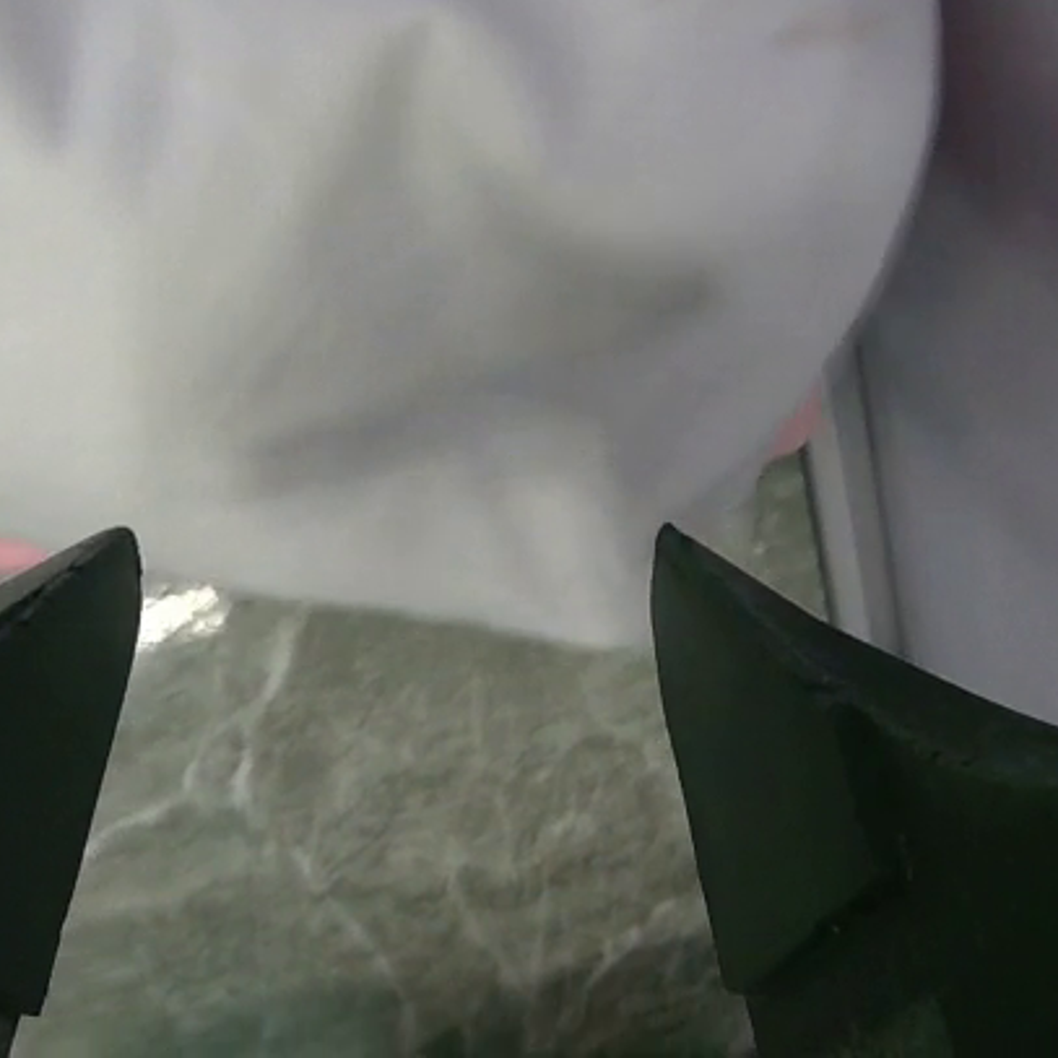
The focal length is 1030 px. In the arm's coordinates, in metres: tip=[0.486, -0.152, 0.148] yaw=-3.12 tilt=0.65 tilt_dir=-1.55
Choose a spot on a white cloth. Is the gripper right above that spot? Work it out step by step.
White cloth: pixel (362, 206)
Where the gripper would land: (399, 481)
Offset right in the picture ≈ -0.004 m
Offset up in the picture ≈ 0.049 m
Picture right, in the arm's axes = (cos(yaw), sin(yaw)) = (cos(-3.12), sin(-3.12)) = (-1.000, -0.022)
Picture up, in the arm's axes = (-sin(yaw), cos(yaw)) = (0.022, -1.000)
Move = offset right × picture right + offset up × picture up = -0.004 × (-1.000, -0.022) + 0.049 × (0.022, -1.000) = (0.005, -0.049) m
Target = tip + move = (0.486, -0.152) + (0.005, -0.049) = (0.491, -0.201) m
Distance to move = √(0.005² + (-0.049)²) = 0.049 m
Lined up (within 0.02 m)? 0.049 ≥ 0.02, so no
